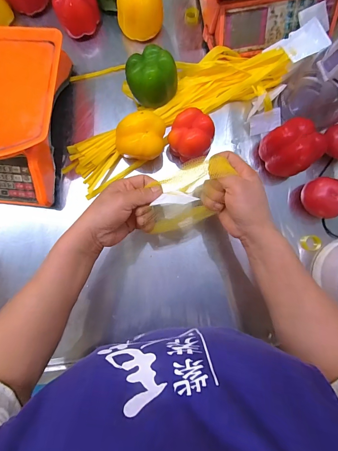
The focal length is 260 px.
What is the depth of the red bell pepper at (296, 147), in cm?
43.6
